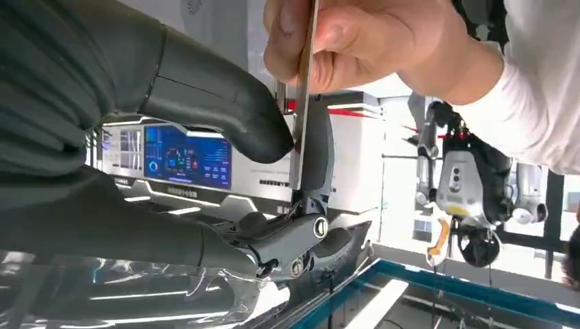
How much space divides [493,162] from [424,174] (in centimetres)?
43.9

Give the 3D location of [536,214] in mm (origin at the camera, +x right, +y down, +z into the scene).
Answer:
(1184, 232, 1410)

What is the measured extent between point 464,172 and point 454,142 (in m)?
0.199

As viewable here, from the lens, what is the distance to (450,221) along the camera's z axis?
5.348ft

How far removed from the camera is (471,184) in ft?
4.918

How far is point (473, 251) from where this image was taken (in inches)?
63.36

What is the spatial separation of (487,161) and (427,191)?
17.57 inches

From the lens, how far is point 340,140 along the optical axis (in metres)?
5.185

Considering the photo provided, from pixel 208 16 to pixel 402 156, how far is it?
16.608ft

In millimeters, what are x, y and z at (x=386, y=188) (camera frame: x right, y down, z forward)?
(1833, 413, 5679)

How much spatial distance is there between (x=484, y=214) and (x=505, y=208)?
96 millimetres

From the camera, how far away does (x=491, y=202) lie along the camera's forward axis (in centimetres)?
143.6

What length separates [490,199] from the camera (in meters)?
1.437

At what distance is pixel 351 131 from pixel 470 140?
3.581 meters

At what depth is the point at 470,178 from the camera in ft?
4.935

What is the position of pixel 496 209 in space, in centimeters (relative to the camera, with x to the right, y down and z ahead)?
(100.4, 20.8, 142.7)

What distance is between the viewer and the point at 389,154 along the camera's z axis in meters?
5.666

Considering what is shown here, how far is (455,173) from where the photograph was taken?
1.569 metres
